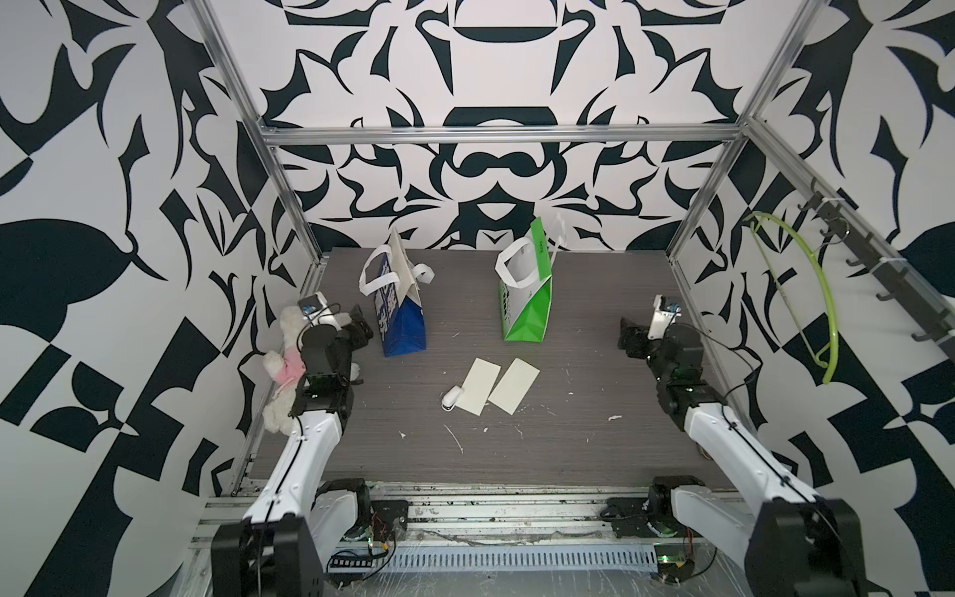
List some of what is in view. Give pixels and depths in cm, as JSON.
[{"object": "green hose loop", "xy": [818, 359], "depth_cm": 71.0}]
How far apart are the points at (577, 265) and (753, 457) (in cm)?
79.5
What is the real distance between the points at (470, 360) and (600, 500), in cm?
42.6
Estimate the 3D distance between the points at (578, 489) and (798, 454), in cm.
47.1
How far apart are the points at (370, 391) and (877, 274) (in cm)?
101.3
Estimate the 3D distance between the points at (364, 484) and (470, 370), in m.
0.364
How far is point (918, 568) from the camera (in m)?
0.580
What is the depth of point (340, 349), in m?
0.640
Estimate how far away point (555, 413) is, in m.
0.894
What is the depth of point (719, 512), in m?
0.551
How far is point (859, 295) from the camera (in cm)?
67.1
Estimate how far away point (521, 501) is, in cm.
78.2
